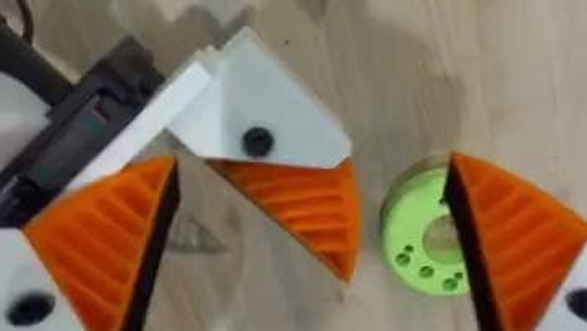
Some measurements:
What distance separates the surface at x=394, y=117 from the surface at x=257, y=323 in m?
0.180
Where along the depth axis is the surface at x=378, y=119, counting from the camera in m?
0.377
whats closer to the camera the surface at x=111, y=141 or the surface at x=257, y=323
surface at x=111, y=141
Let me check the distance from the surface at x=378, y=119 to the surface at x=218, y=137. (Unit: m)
0.200
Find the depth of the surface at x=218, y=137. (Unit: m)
0.194
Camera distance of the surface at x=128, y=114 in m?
0.177
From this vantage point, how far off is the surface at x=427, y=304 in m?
0.427
